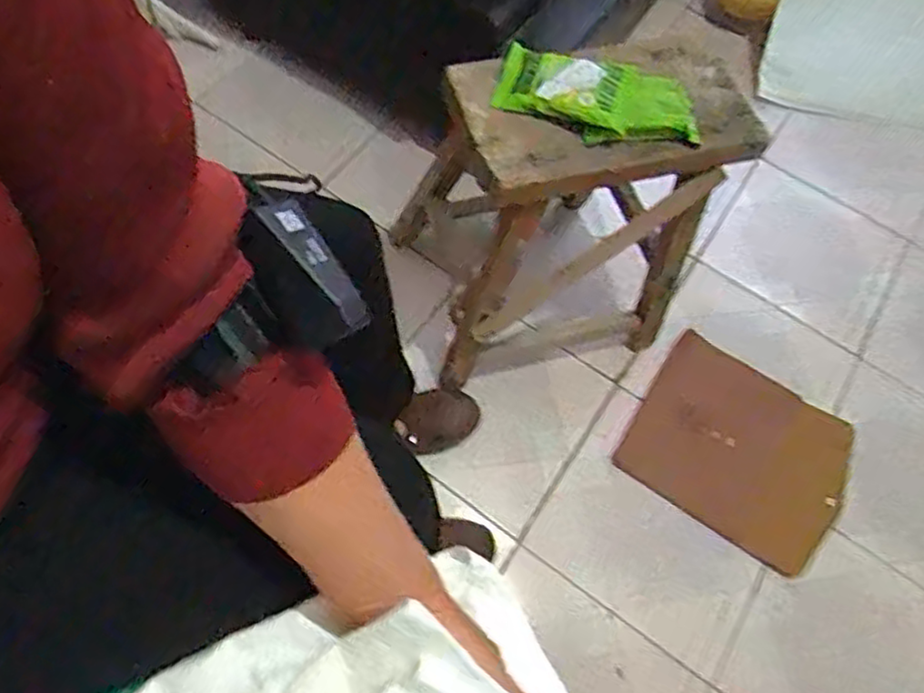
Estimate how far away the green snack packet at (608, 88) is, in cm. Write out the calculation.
Edges: (491, 96), (700, 134)
Real span: about 23.8 cm
Span in the image = sqrt((700 - 491)^2 + (134 - 96)^2) = 212 px
Focal length: about 690 px
Distance from the camera = focal length * real span / span in the image = 690 * 23.8 / 212 = 77.5 cm
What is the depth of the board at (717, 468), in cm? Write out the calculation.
Edges: (642, 398), (839, 514)
Real span: about 35.7 cm
Span in the image = sqrt((839 - 642)^2 + (514 - 398)^2) = 229 px
Distance from the camera = focal length * real span / span in the image = 690 * 35.7 / 229 = 107.6 cm
